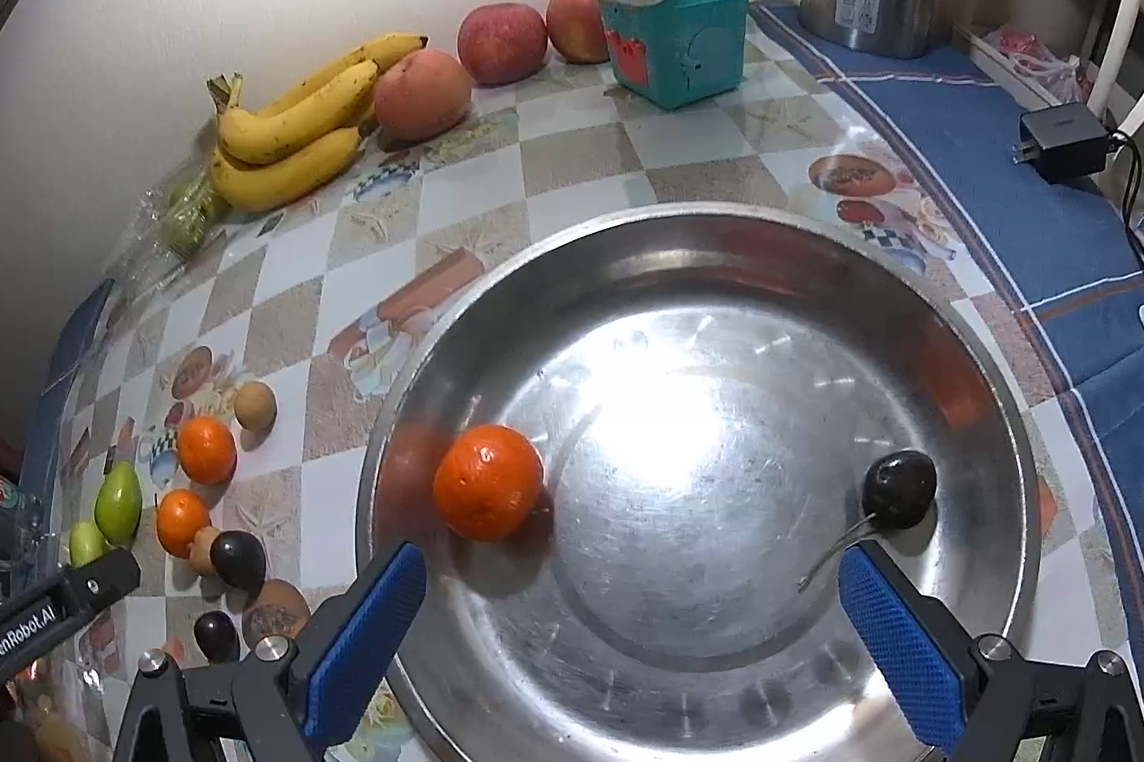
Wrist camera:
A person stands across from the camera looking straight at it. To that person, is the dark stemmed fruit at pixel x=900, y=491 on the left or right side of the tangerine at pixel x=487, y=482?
left
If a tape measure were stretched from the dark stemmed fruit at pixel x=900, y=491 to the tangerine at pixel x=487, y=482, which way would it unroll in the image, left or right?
left
